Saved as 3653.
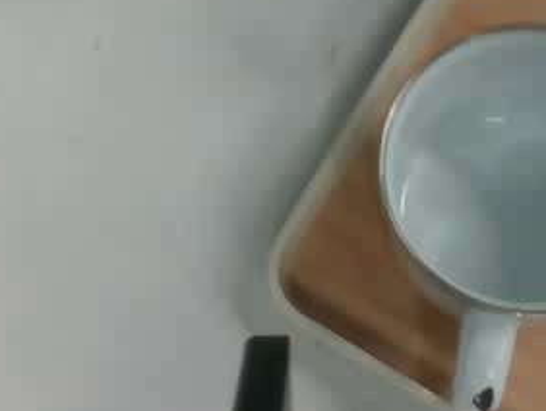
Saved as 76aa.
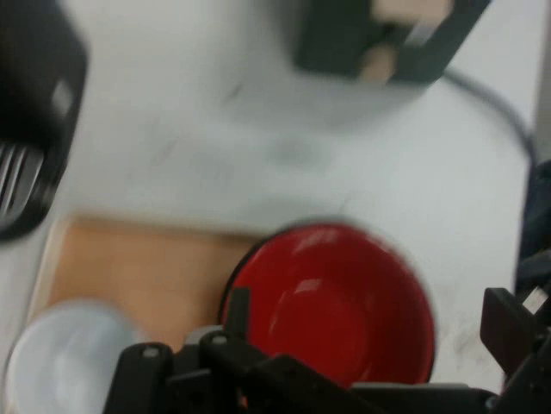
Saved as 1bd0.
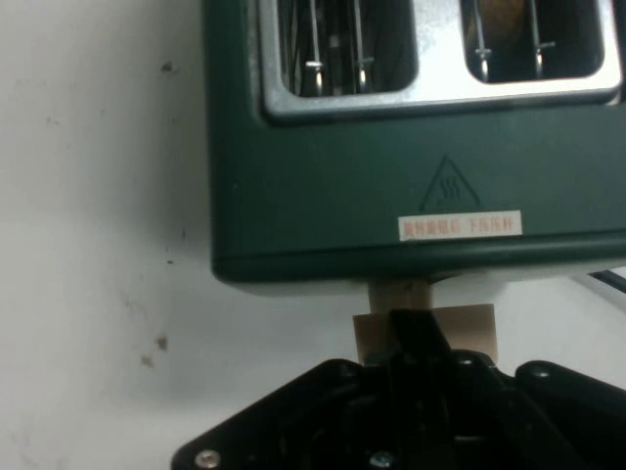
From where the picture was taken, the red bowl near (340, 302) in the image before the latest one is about 421mm away.
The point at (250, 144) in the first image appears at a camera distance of 426mm.
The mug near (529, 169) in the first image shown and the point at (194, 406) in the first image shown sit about 141mm from each other.
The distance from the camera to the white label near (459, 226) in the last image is 155mm.
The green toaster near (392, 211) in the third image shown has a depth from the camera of 155mm.
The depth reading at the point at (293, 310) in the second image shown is 421mm.
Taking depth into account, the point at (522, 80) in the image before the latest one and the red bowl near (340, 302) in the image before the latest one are 293mm apart.
